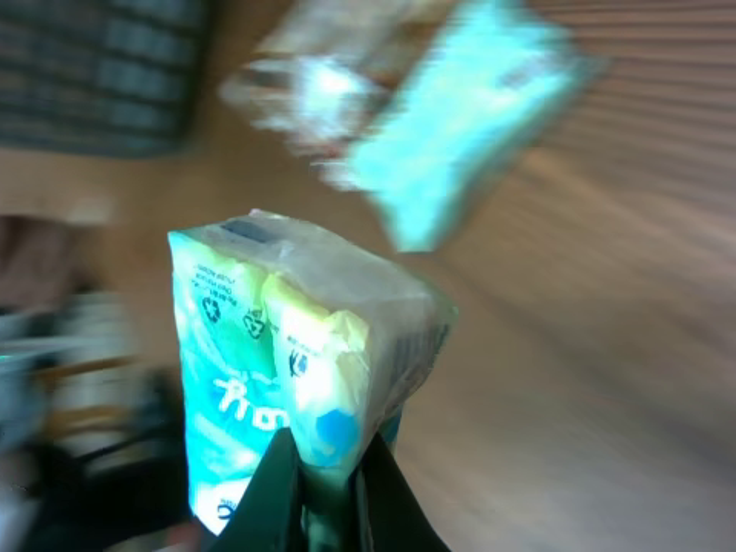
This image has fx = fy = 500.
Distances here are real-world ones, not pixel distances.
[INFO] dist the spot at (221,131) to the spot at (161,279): 8.0 inches.
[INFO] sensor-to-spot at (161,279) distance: 23.3 inches.
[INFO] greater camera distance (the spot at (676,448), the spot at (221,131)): The spot at (221,131).
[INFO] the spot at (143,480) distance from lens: 16.8 inches.
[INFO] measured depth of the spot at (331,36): 12.8 inches.
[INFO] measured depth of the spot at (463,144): 10.1 inches.
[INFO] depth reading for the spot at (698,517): 7.7 inches.
